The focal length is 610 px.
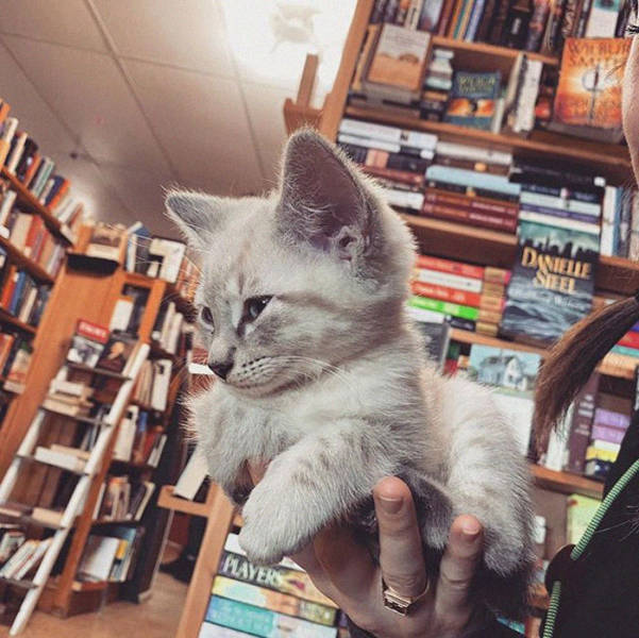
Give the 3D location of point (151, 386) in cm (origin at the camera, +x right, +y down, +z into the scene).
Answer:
(-123, 49, 445)

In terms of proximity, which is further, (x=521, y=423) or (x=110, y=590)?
(x=110, y=590)

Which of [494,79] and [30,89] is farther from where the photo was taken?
[30,89]

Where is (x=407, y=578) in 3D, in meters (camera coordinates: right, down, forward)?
(0.10, 0.28, 0.66)

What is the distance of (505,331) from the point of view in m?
1.94

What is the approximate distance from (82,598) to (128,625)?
1.07 ft

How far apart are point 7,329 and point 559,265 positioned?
136 inches

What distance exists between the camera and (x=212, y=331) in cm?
78

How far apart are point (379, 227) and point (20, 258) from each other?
3.71 m

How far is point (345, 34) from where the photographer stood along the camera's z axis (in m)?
3.49

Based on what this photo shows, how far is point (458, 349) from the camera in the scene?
2035mm

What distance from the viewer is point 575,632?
810mm

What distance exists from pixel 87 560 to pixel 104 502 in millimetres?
357

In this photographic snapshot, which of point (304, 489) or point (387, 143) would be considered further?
point (387, 143)

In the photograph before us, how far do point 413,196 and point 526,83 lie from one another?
1.84ft

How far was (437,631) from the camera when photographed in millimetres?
788

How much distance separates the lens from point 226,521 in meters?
1.70

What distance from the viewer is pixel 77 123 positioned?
4734 millimetres

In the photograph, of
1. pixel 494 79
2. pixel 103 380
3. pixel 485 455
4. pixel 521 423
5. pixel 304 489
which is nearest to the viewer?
pixel 304 489

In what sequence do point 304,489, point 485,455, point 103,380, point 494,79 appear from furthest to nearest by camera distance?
point 103,380 → point 494,79 → point 485,455 → point 304,489

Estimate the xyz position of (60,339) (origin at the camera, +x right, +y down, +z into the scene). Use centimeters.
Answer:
(-169, 13, 396)

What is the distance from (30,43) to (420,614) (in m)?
4.37

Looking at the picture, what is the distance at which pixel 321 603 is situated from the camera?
5.49ft
